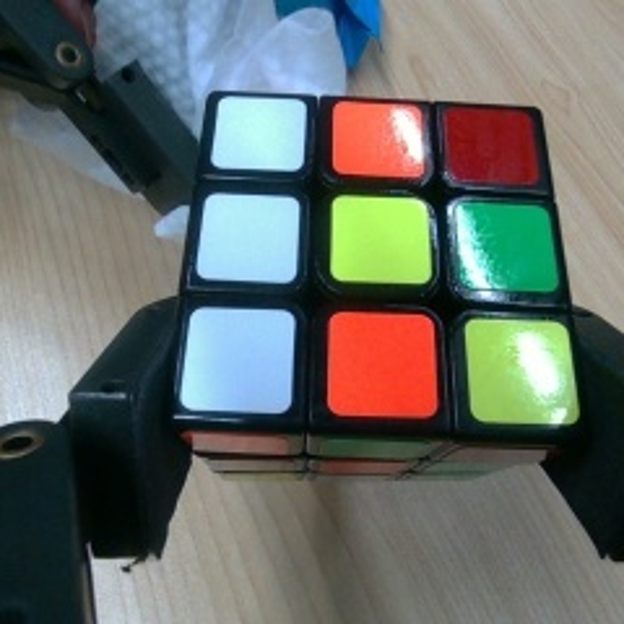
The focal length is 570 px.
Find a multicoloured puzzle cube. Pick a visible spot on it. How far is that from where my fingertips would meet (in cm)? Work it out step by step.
Where the fingertips would meet: pixel (348, 344), depth ≈ 11.2 cm
Multicoloured puzzle cube: pixel (375, 347), depth ≈ 6.9 cm
Forward = object depth - fingertip depth = 6.9 - 11.2 = -4.3 cm
Right of the fingertips ≈ 0.0 cm
Down from the fingertips ≈ -0.2 cm
Distance = √(forward² + right² + down²) = √((-4.3)² + 0.0² + (-0.2)²) = 4.3 cm
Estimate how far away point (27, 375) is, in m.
0.18
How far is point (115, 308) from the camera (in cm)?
19.7
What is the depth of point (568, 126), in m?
0.25
